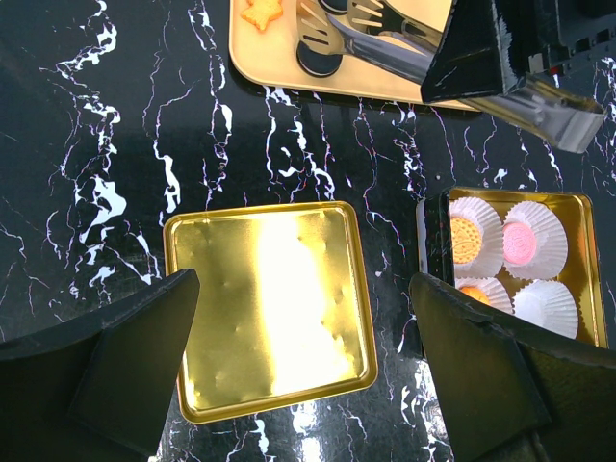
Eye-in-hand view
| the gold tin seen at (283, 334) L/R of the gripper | left |
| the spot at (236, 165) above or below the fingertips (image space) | above |
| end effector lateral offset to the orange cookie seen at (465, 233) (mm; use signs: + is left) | -160 |
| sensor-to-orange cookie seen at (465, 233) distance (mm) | 381 |
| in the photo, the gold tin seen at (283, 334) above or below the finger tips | below |
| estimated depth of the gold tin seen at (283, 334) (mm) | 340 |
